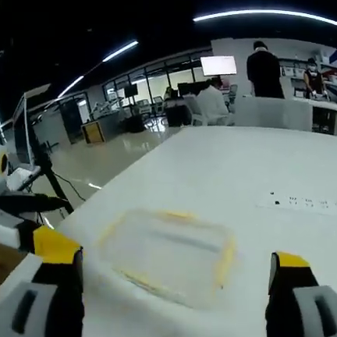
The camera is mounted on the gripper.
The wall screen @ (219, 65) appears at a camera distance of 2.233 meters.
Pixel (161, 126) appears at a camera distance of 4.721 meters.
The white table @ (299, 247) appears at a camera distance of 0.185 meters.
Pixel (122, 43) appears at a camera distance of 3.310 meters.
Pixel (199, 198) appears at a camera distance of 0.372 meters.
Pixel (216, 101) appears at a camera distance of 1.969 meters.
